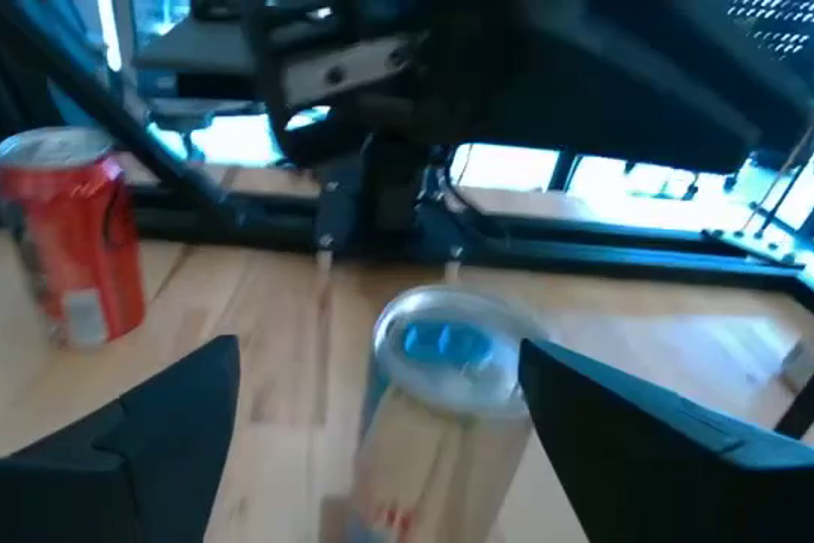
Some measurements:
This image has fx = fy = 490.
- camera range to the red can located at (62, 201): 24.8 centimeters.
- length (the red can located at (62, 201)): 12.7 centimeters.
